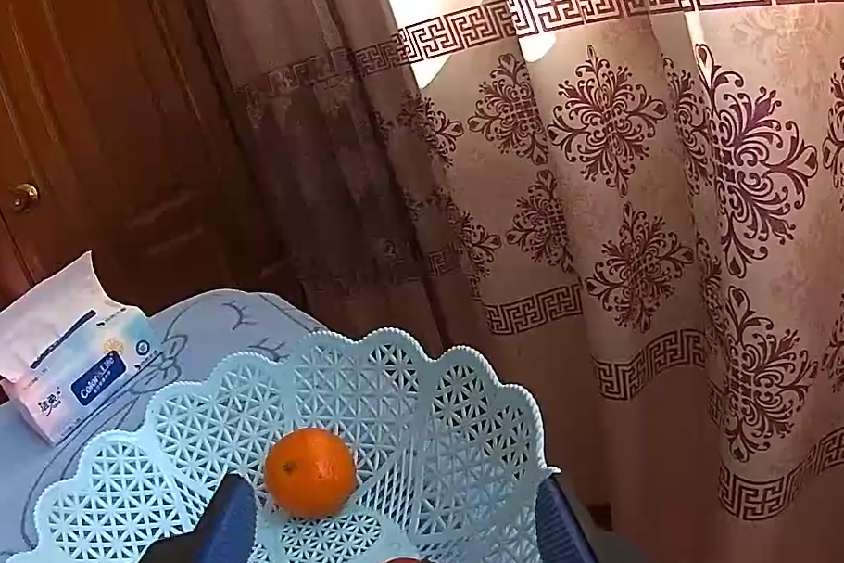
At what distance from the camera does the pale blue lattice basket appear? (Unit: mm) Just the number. 228
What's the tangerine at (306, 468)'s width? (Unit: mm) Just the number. 39
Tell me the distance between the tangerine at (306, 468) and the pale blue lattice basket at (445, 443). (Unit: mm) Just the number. 58
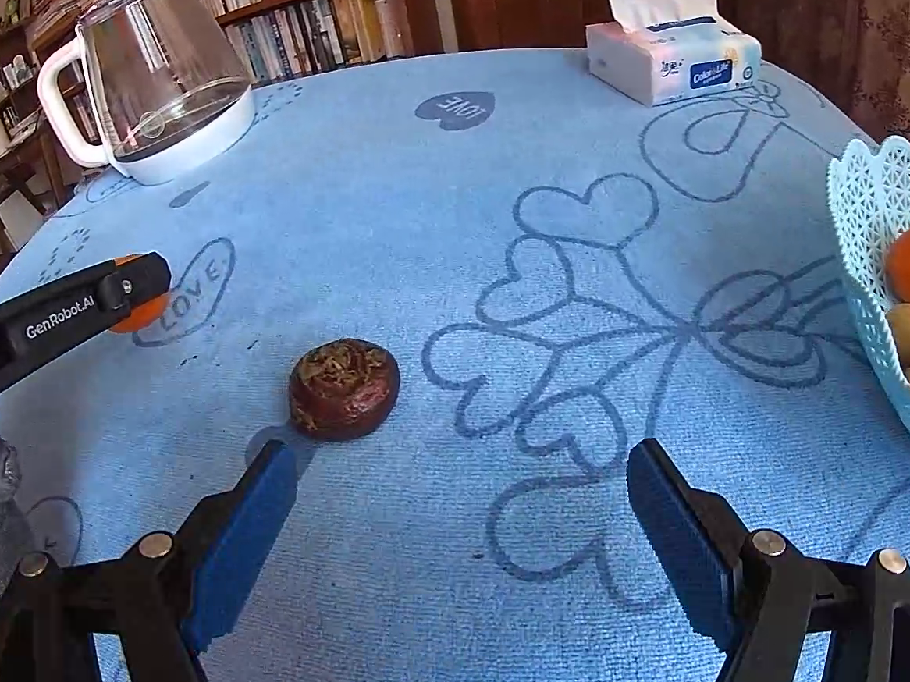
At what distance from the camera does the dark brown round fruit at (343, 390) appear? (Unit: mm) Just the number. 158
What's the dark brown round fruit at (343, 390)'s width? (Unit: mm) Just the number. 40
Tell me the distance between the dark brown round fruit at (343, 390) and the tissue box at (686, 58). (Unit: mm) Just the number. 330
